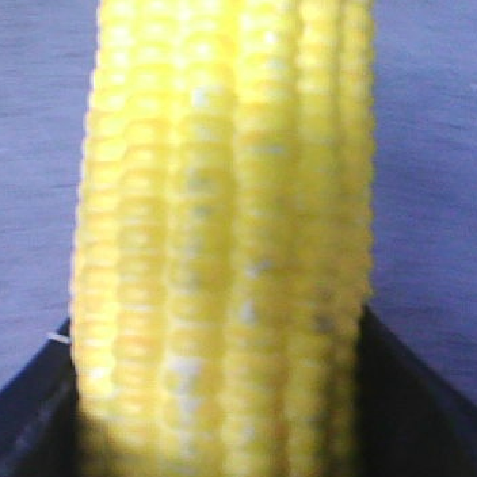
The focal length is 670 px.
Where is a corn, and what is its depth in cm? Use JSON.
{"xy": [221, 241], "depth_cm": 8.4}
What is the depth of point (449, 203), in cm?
26.0
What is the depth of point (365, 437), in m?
0.07
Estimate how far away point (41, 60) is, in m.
0.28
